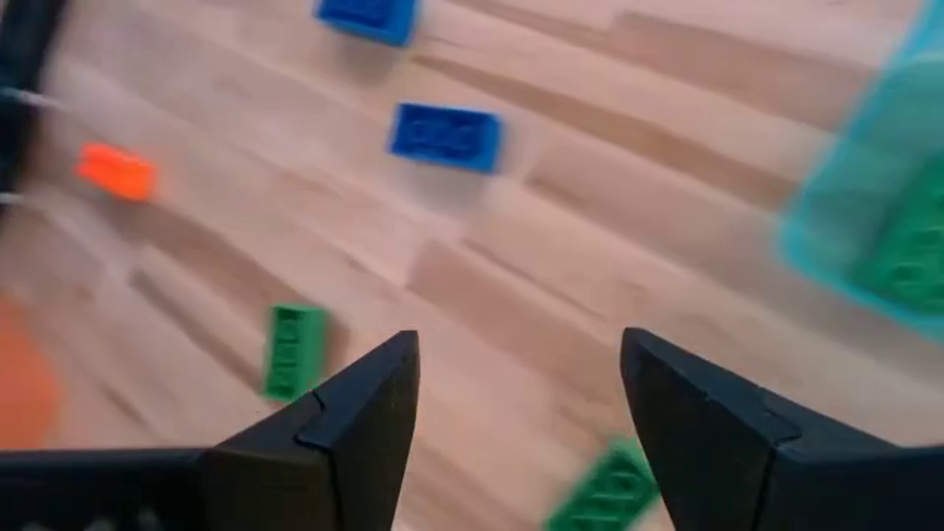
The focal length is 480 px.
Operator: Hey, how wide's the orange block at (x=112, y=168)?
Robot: 1.4 in
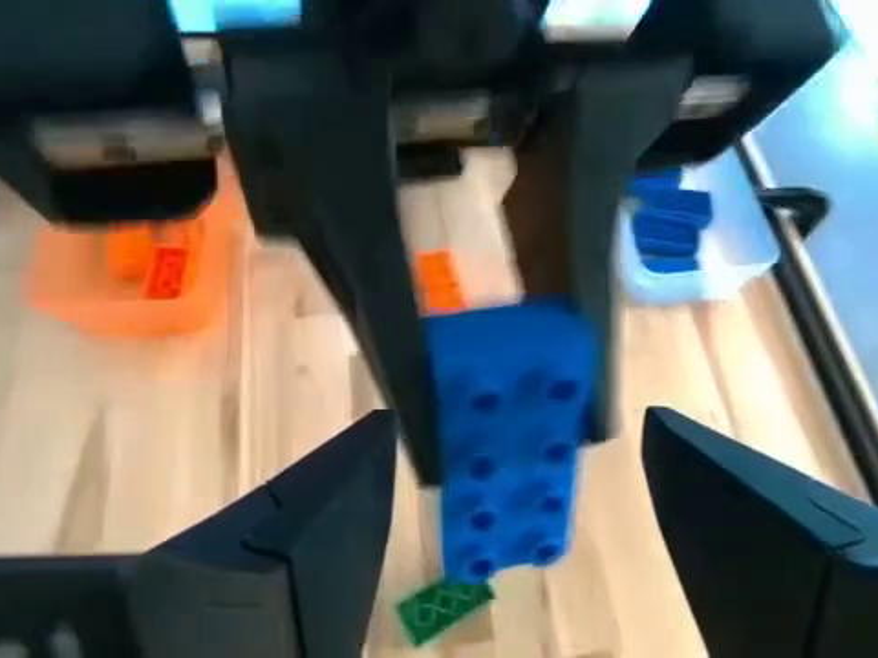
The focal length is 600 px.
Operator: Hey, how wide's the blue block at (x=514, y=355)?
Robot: 1.2 in
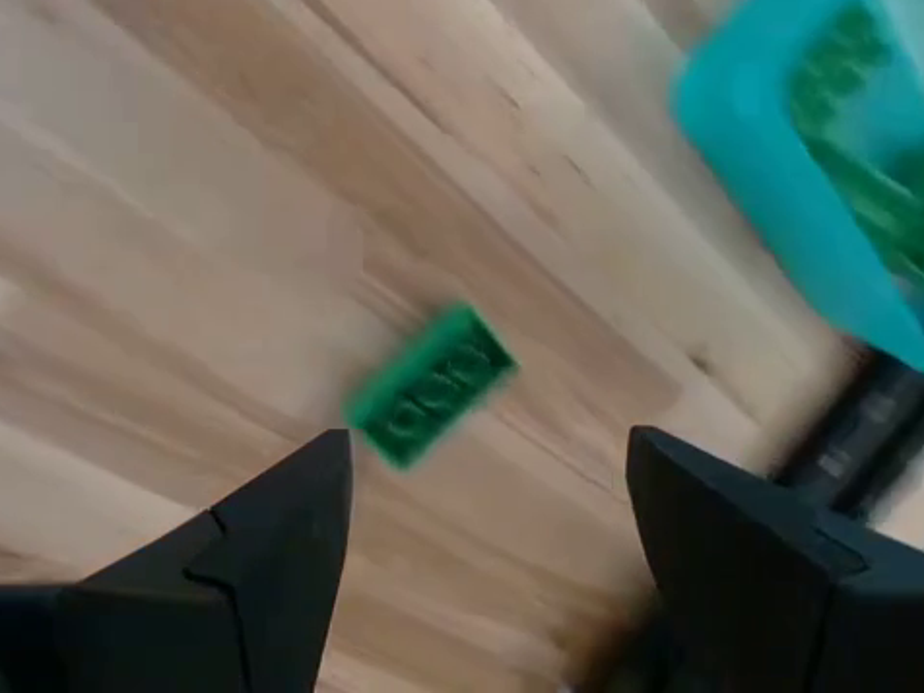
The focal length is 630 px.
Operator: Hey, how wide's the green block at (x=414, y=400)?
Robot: 1.4 in
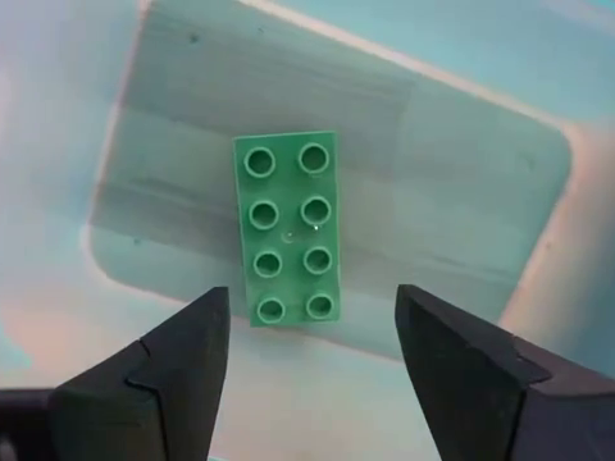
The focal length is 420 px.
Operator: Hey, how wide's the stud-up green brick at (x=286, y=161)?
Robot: 1.2 in
